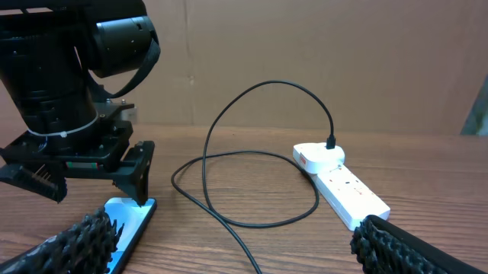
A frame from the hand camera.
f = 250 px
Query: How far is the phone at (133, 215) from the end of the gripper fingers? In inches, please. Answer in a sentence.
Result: From the end effector fingertips to the phone at (133, 215) it is 11.1 inches.
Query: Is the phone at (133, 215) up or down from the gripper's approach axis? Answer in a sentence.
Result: In the gripper frame, the vertical direction toward the phone at (133, 215) is down.
